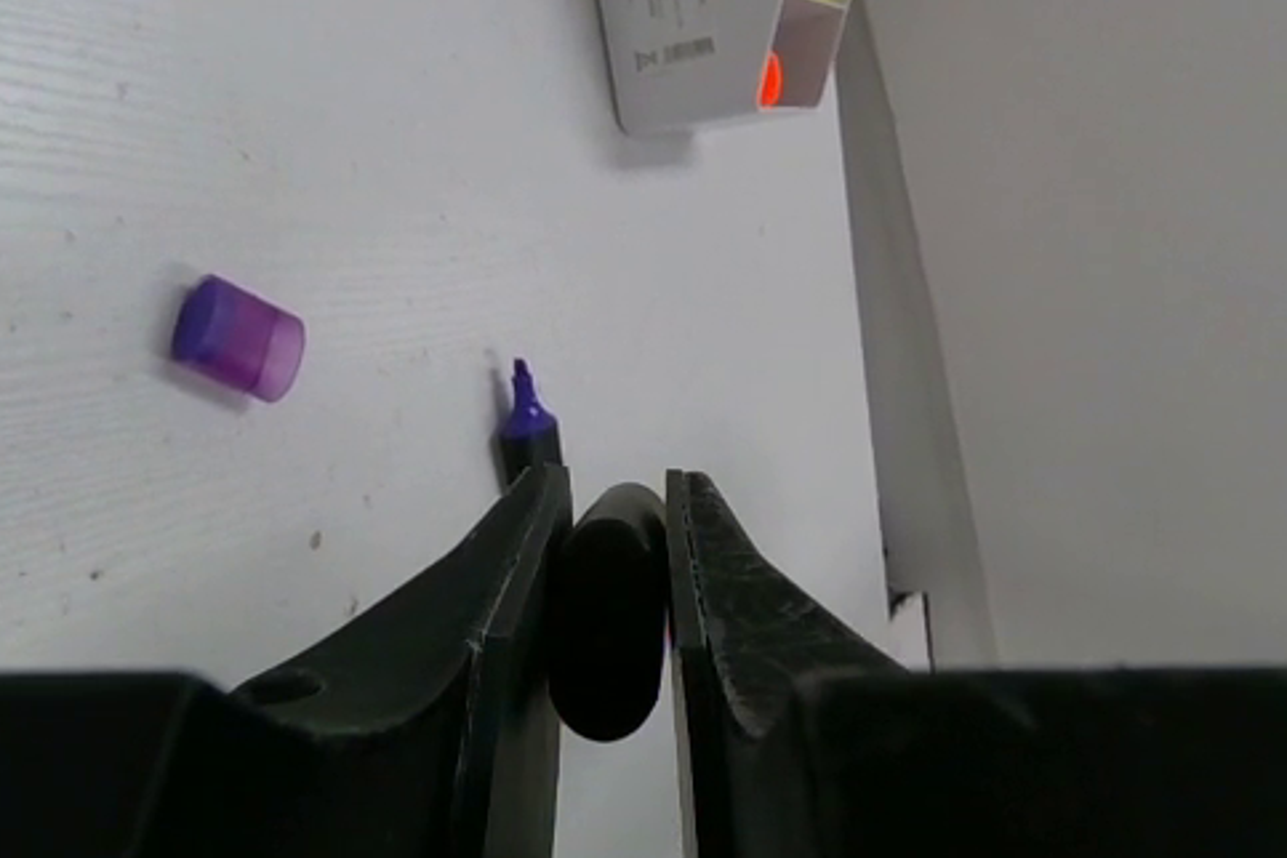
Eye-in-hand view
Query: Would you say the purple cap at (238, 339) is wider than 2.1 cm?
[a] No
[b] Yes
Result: b
